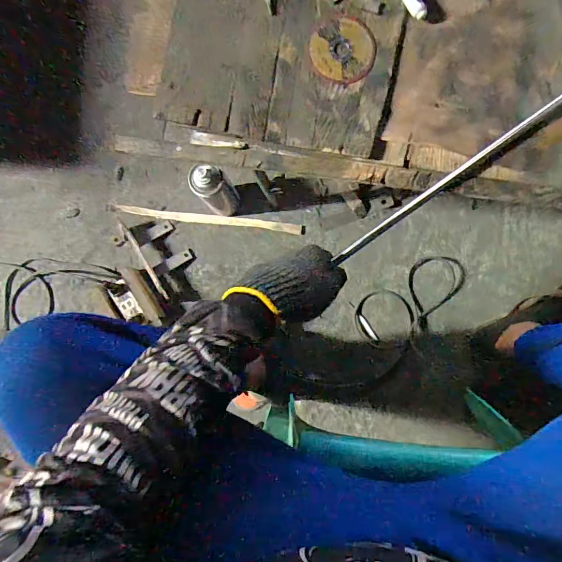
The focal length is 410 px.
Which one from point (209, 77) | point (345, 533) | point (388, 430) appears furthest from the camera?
point (388, 430)

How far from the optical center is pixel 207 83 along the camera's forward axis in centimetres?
43.3

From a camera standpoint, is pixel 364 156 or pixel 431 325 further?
pixel 431 325

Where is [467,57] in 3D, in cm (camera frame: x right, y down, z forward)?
(19.8, -23.8, 44.0)

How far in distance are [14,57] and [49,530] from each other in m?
0.773

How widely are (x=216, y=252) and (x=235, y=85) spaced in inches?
17.67

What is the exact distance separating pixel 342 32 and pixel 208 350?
0.361 meters

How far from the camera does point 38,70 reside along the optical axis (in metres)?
0.732

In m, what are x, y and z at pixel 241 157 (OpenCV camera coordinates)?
(-0.045, -0.139, 0.468)

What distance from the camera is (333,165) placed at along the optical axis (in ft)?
1.487

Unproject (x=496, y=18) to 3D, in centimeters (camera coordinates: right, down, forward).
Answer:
(22.9, -28.0, 44.2)

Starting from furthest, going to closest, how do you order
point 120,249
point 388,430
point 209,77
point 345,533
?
1. point 120,249
2. point 388,430
3. point 209,77
4. point 345,533

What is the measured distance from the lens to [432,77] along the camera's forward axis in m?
0.444

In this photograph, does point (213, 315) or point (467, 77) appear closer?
point (213, 315)

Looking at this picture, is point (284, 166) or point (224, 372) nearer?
point (224, 372)

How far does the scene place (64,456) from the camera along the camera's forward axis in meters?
0.273

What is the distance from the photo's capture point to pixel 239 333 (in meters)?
0.355

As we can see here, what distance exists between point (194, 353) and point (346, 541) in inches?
7.26

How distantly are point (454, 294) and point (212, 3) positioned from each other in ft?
2.100

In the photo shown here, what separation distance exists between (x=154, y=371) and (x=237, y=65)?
0.324m

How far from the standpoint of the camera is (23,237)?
85.3 centimetres

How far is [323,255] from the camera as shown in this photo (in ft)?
1.448

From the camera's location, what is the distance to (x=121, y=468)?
0.281 m
